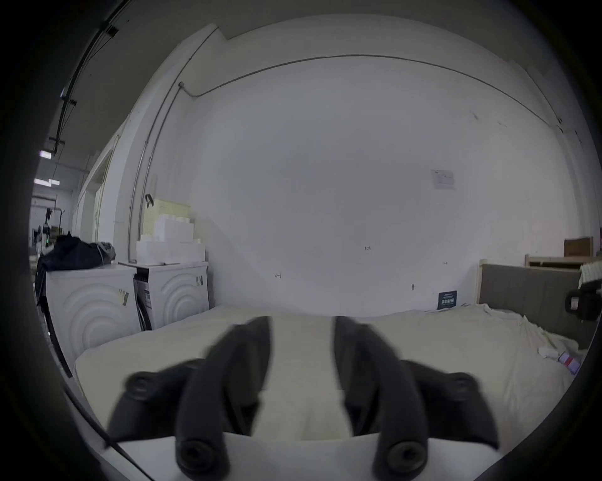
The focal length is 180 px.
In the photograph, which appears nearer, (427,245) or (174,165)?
(427,245)

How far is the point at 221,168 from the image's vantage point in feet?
4.865

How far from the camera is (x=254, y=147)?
140.8 centimetres

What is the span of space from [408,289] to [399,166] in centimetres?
88.9

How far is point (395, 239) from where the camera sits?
111.1 cm

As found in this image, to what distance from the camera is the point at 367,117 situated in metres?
1.183

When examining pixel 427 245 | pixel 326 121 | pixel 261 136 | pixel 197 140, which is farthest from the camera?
pixel 197 140

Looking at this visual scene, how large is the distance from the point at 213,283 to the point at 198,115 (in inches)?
83.34

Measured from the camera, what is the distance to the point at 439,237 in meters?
1.028

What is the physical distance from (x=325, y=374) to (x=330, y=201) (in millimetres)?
1050

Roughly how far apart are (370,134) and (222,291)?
179.8 centimetres

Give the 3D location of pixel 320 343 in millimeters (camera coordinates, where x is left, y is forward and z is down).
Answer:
(-87, 742, 479)

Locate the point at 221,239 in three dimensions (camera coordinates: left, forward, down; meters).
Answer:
(0.695, 1.437, -0.014)

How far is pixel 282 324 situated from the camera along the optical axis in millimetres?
963

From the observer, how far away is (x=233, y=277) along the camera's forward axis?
1388mm

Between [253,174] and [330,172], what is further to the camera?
[253,174]

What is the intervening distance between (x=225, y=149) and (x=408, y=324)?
204.3cm

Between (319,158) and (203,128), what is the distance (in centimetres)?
152.0

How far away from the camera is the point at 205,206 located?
1505mm

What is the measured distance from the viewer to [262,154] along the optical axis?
1382 mm

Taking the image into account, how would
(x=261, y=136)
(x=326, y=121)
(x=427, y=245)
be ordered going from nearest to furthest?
(x=427, y=245) → (x=326, y=121) → (x=261, y=136)

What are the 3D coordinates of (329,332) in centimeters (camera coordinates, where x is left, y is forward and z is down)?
(-14.6, 85.7, 48.8)

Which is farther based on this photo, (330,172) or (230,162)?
(230,162)
